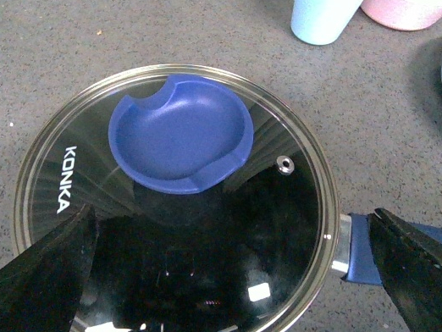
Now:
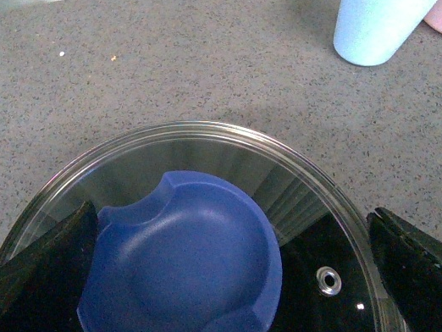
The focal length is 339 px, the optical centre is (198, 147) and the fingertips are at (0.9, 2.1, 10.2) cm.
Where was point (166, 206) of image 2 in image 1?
[171, 97]
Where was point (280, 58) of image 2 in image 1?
[247, 37]
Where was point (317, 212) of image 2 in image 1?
[275, 131]
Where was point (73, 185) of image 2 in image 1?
[86, 107]
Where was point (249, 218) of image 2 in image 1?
[230, 103]
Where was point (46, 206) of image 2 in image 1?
[64, 121]
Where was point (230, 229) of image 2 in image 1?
[217, 110]
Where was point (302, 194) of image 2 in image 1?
[265, 119]
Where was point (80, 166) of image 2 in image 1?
[91, 94]
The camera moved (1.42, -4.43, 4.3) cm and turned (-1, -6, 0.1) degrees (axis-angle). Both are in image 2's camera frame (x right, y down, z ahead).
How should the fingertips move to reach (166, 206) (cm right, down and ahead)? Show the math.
Same point in image 1: (171, 97)
Lens distortion: small
Corrected for the turn = (171, 97) rotated by (1, 6, -0.1) degrees = (206, 91)
Disparity in y = 91 - 206 = -115 px
Pixels from centre = 91 - 147 = -56 px
Depth = (focal length * move down - pixels from centre * move ahead) / disparity = (339 * (-4.43) - (-56) * 4.3) / (-115) = (-1501.77 - (-240.8)) / (-115) = -1260.97 / (-115) = 11.0 cm
Right of the camera = (x - centre x) * depth / focal length = (166 - 198) * 11.0 / 339 = -1.0 cm
Down from the camera = (y - centre y) * depth / focal length = (206 - 147) * 11.0 / 339 = 1.9 cm
From the fingertips = (right, down, depth) - fingertips = (-1.0, 1.9, 11.0) - (0.9, 2.1, 10.2) = (-1.9, -0.2, 0.8) cm
Between the fingers? maybe
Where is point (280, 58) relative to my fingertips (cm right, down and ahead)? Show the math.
Same point in image 1: (247, 37)
Lens distortion: small
Corrected for the turn = (247, 37) rotated by (1, 6, -0.1) degrees = (284, 28)
Disparity in y = 28 - 58 = -30 px
Pixels from centre = 28 - 147 = -119 px
Depth = (focal length * move down - pixels from centre * move ahead) / disparity = (339 * (-4.43) - (-119) * 4.3) / (-30) = (-1501.77 - (-511.7)) / (-30) = -990.07 / (-30) = 33.0 cm
Right of the camera: about 8.1 cm
Down from the camera: about -8.7 cm
From the fingertips = (right, down, depth) - fingertips = (8.1, -8.7, 33.0) - (0.9, 2.1, 10.2) = (7.2, -10.8, 22.8) cm
Between the fingers? no
